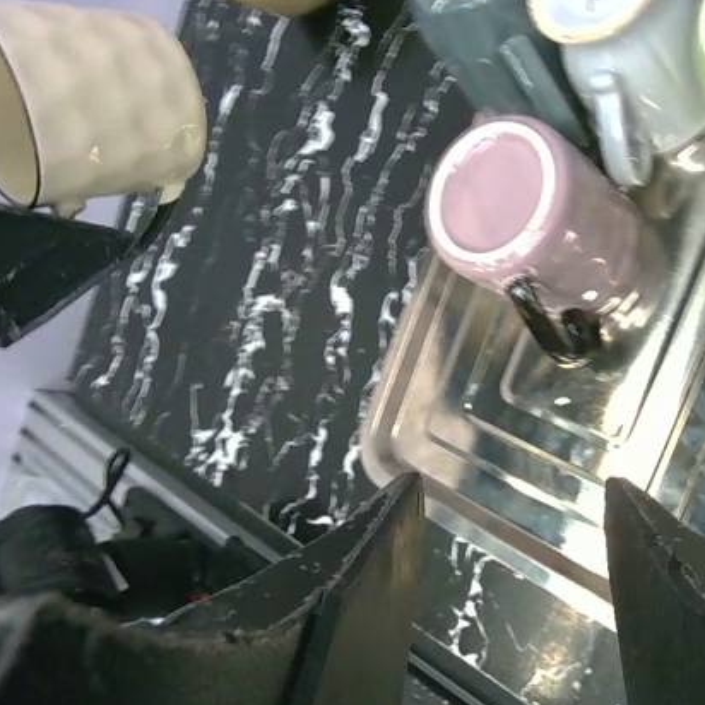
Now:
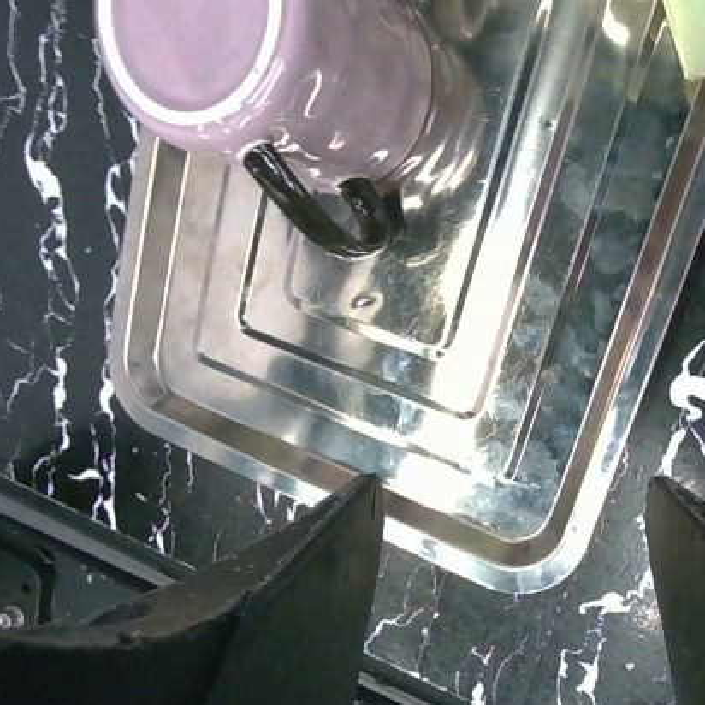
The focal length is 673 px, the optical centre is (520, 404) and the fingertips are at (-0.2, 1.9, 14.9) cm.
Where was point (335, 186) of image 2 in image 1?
[557, 313]
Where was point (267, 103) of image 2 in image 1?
[530, 251]
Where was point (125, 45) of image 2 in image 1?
[444, 212]
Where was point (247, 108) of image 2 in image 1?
[516, 254]
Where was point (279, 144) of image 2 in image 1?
[531, 278]
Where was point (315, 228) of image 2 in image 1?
[543, 337]
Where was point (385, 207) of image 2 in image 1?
[590, 331]
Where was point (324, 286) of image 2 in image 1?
[532, 387]
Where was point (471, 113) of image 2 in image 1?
[660, 271]
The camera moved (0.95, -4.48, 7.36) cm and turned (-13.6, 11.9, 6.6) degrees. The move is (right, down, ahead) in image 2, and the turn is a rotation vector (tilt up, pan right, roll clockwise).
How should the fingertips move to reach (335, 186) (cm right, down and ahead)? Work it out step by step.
In image 1: (557, 313)
Lens distortion: small
Without the rotation = (557, 313) rotated by (13.6, -11.9, -6.6) degrees = (392, 144)
Disparity in x = 392 - 335 = 57 px
Pixels from centre = 392 - 520 = -128 px
Depth = (focal length * move right - pixels from centre * move ahead) / disparity = (673 * 0.95 - (-128) * 7.36) / 57 = (639.35 - (-942.08)) / 57 = 1581.43 / 57 = 27.7 cm
Right of the camera = (x - centre x) * depth / focal length = (335 - 520) * 27.7 / 673 = -7.6 cm
Down from the camera = (y - centre y) * depth / focal length = (186 - 404) * 27.7 / 673 = -9.0 cm
Offset = (right, down, depth) - fingertips = (-7.6, -9.0, 27.7) - (-0.2, 1.9, 14.9) = (-7.4, -10.9, 12.8) cm
Between the fingers? no
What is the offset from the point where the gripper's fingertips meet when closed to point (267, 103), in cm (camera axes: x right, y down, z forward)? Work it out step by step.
In image 1: (530, 251)
Lens distortion: small
Without the rotation = (530, 251) rotated by (13.6, -11.9, -6.6) degrees = (353, 72)
Disparity in x = 353 - 267 = 86 px
Pixels from centre = 353 - 520 = -167 px
Depth = (focal length * move right - pixels from centre * move ahead) / disparity = (673 * 0.95 - (-167) * 7.36) / 86 = (639.35 - (-1229.12)) / 86 = 1868.47 / 86 = 21.7 cm
Right of the camera = (x - centre x) * depth / focal length = (267 - 520) * 21.7 / 673 = -8.2 cm
Down from the camera = (y - centre y) * depth / focal length = (103 - 404) * 21.7 / 673 = -9.7 cm
Offset = (right, down, depth) - fingertips = (-8.2, -9.7, 21.7) - (-0.2, 1.9, 14.9) = (-8.0, -11.6, 6.8) cm
Between the fingers? no
